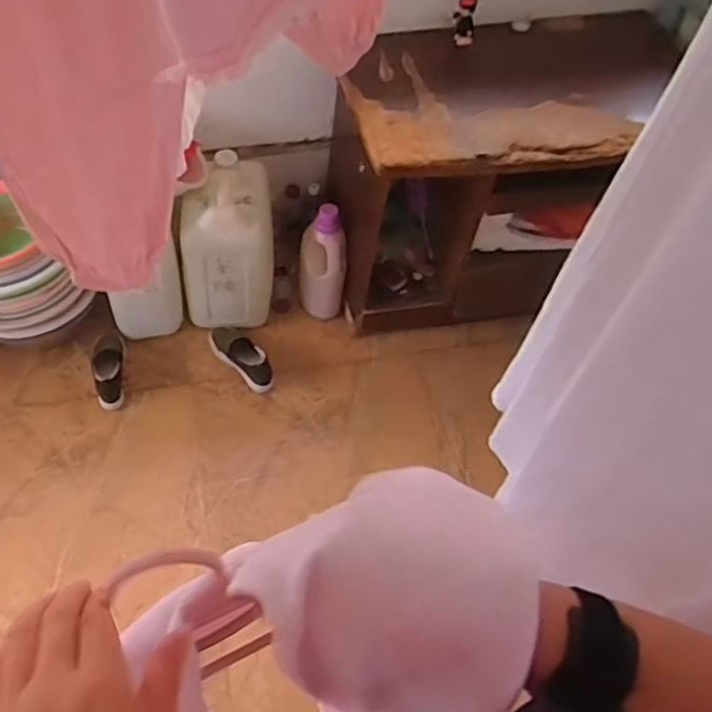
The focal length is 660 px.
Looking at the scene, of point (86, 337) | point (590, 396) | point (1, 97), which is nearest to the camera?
point (1, 97)

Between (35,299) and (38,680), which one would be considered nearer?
(38,680)

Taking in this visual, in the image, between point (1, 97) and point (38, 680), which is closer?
point (38, 680)

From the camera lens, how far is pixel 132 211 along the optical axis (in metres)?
0.67

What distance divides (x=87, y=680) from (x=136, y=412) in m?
1.39

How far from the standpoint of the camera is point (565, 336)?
2.791 ft

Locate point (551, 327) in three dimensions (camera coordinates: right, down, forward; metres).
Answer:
(0.234, -0.036, 0.895)

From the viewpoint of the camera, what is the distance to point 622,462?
0.67 meters

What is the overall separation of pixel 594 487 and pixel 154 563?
1.655ft

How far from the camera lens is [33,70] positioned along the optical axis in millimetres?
486

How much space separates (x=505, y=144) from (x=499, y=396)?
64.3 centimetres

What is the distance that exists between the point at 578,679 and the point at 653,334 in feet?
1.08

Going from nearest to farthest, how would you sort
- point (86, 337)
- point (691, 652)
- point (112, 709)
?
point (112, 709)
point (691, 652)
point (86, 337)

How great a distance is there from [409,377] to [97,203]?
1243mm

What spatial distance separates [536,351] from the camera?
3.093 ft

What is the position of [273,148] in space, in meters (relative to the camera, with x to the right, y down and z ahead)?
(-0.244, -0.572, 1.809)

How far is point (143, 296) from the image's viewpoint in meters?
1.64

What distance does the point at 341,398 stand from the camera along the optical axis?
1701 millimetres

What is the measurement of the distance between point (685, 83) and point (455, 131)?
857mm

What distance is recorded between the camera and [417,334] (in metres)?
1.85

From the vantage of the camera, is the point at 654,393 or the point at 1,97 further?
the point at 654,393

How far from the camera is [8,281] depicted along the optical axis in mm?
1403

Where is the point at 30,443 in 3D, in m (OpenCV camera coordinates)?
(-0.805, 0.213, 1.506)
